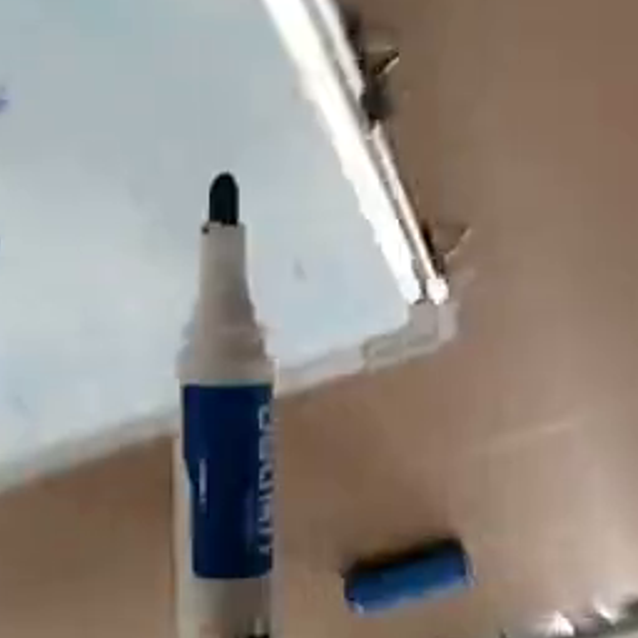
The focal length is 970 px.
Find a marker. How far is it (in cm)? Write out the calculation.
Location: (225, 367)
Endpoints: (178, 575), (267, 575)
Size in pixels = 267 − 178 = 89 px
Actual size ≈ 1.3 cm
Depth = focal length × actual size / size in pixels = 970 × 1.3 / 89 = 14.2 cm
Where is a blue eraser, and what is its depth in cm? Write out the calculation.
Location: (382, 584)
Endpoints: (345, 594), (467, 561)
Size in pixels = √((467 − 345)² + (594 − 561)²) = 126 px
Actual size ≈ 11.0 cm
Depth = focal length × actual size / size in pixels = 970 × 11.0 / 126 = 84.7 cm
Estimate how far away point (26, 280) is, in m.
0.339
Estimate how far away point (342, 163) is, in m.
0.316
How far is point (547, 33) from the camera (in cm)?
29.5
